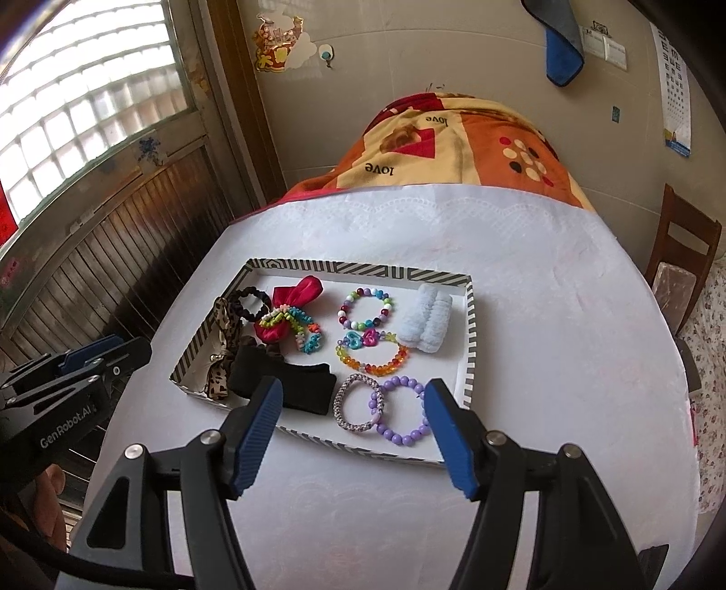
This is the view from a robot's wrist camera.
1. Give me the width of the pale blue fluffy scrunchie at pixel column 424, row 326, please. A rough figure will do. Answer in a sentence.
That'd be about 4 cm.
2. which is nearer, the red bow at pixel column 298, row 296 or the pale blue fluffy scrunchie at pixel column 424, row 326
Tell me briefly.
The pale blue fluffy scrunchie, it seems.
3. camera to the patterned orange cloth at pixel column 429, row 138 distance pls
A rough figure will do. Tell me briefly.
Approximately 50 cm.
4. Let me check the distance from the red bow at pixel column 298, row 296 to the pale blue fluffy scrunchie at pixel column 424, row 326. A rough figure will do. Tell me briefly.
Close to 16 cm.
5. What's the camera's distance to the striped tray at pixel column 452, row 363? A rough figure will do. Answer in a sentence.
I'd estimate 29 cm.
